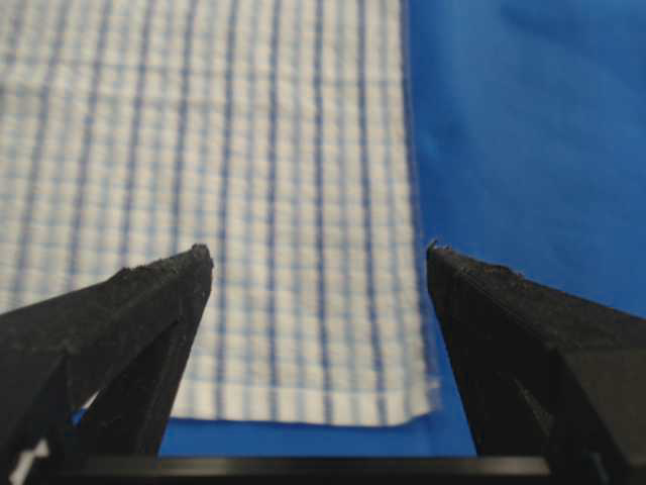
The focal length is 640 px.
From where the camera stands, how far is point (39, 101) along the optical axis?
0.360 meters

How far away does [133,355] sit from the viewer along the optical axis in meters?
0.116

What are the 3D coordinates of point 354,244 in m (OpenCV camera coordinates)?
(0.023, 0.003, 0.341)

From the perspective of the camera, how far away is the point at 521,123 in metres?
0.370

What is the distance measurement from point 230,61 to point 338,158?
8.8 cm

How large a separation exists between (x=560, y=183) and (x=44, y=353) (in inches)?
12.69

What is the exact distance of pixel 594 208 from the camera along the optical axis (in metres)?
0.354

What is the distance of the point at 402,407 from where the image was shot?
31.0cm

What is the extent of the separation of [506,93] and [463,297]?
275 mm

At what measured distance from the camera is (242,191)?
347mm

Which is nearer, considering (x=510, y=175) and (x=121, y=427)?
(x=121, y=427)

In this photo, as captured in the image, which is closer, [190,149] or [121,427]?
[121,427]

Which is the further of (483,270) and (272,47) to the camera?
(272,47)

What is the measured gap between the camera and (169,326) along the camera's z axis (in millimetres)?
137

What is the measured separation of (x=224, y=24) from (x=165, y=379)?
0.979 feet

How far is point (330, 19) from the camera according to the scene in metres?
0.392

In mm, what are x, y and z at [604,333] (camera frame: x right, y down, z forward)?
(44, 15, 97)

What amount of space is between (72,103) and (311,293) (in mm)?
173

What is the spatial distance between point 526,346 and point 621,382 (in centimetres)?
1.7

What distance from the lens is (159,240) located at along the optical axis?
0.334m

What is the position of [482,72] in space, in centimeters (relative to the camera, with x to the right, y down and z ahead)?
(10.2, -9.9, 38.3)
